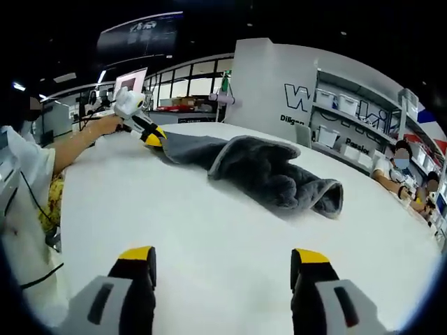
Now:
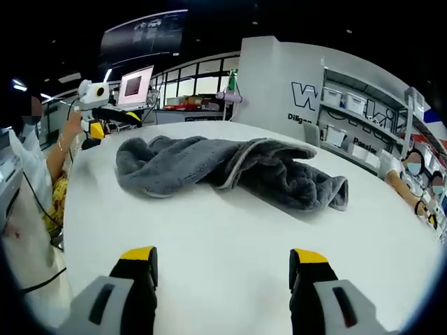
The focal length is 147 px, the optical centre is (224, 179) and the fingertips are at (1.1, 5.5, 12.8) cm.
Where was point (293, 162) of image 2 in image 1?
[285, 164]
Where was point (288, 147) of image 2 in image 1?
[265, 144]
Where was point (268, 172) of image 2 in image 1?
[253, 171]
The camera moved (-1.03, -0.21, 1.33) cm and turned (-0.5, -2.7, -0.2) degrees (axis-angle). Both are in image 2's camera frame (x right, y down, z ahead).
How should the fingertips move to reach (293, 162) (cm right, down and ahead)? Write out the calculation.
Match in image 1: (285, 164)
Lens distortion: small
With the camera's turn undone = (285, 164) rotated by (0.5, 2.7, 0.2) degrees = (293, 163)
Parallax in y = 163 - 162 = 1 px, too small to triangulate
Depth by eye ≈ 25.2 cm
Right of the camera ≈ 13.0 cm
Down from the camera ≈ -3.2 cm
Offset = (right, down, depth) - fingertips = (13.0, -3.2, 25.2) - (1.1, 5.5, 12.8) = (11.9, -8.7, 12.4) cm
Between the fingers? no
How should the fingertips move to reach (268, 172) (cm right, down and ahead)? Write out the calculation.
Match in image 1: (253, 171)
Lens distortion: small
With the camera's turn undone = (253, 171) rotated by (0.5, 2.7, 0.2) degrees = (260, 170)
Parallax in x = 260 - 268 = -8 px, too small to triangulate
Depth by eye ≈ 24.5 cm
Right of the camera ≈ 7.7 cm
Down from the camera ≈ -1.2 cm
Offset = (right, down, depth) - fingertips = (7.7, -1.2, 24.5) - (1.1, 5.5, 12.8) = (6.6, -6.7, 11.7) cm
Between the fingers? no
